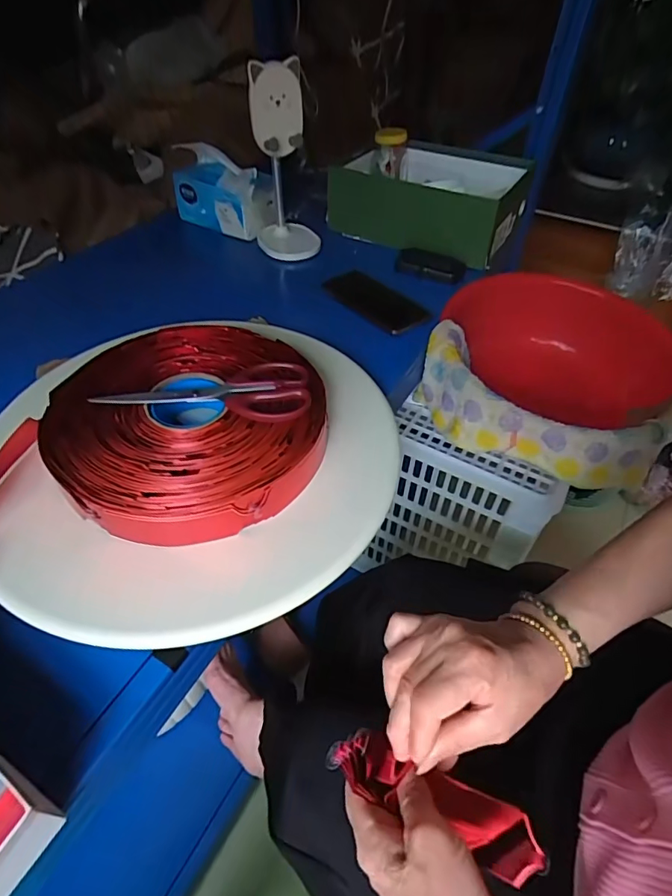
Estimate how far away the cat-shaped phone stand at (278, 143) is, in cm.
74.4
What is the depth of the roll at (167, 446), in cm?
46.7
